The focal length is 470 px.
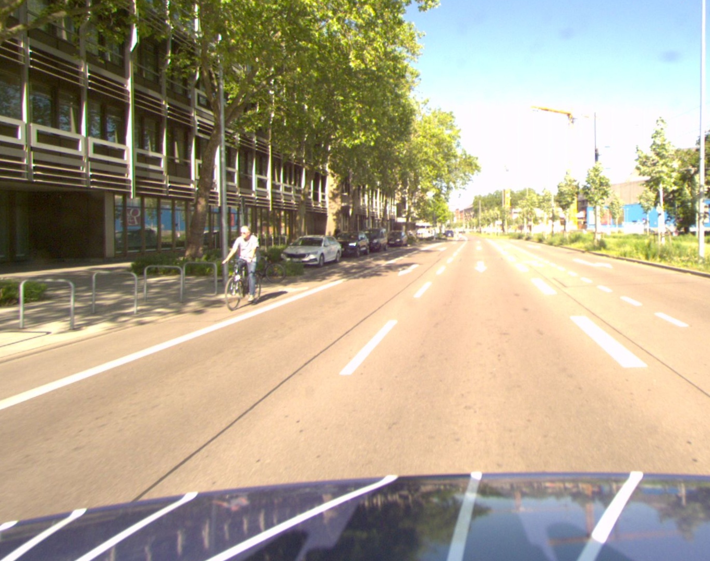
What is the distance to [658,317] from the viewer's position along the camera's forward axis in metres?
7.40

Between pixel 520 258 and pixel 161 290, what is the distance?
16.1 meters

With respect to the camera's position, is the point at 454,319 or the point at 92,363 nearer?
the point at 92,363

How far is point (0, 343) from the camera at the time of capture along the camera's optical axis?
9.44m

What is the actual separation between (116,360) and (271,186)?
3202 cm

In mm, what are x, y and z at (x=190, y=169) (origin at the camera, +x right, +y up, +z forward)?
(-8960, 6639, 30743)

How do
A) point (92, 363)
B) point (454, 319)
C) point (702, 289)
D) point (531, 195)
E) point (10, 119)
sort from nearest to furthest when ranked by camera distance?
point (92, 363) < point (454, 319) < point (702, 289) < point (10, 119) < point (531, 195)

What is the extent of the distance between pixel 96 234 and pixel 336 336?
20149 millimetres

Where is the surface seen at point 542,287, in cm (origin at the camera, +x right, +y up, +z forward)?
(522, -23, 1227)

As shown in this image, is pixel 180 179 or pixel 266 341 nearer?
pixel 266 341

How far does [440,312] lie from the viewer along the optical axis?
31.2 ft

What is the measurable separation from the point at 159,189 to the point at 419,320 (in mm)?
21182

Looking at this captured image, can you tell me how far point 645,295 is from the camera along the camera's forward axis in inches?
381

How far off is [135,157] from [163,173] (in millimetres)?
2148

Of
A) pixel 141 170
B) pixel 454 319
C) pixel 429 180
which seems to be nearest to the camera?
pixel 454 319

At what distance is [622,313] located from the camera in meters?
8.01

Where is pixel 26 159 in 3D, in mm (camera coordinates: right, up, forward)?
(-10860, 4374, 19780)

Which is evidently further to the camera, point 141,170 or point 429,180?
point 429,180

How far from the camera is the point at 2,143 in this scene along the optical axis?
1891cm

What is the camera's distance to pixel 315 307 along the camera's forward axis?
11.6 meters

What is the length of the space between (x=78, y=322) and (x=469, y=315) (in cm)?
763

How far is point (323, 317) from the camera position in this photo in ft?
33.1

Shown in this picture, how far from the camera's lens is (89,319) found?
11.2 meters
